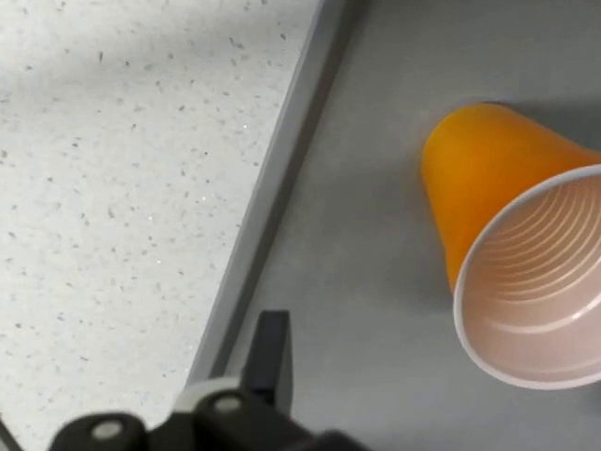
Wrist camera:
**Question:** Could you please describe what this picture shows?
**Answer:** An orange cup with a pale interior lies on its side on a grey surface with a raised edge, next to a white speckled surface, with part of a black gripper visible at the bottom.

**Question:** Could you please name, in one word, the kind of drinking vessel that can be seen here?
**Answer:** Cup

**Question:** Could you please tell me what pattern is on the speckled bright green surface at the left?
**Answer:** The speckled surface at the left is actually white rather than bright green, with small dark flecks.

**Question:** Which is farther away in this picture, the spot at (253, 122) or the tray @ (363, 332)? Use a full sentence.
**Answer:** Out of the spot at (253, 122) and the tray @ (363, 332), the one further from the camera is the tray @ (363, 332).

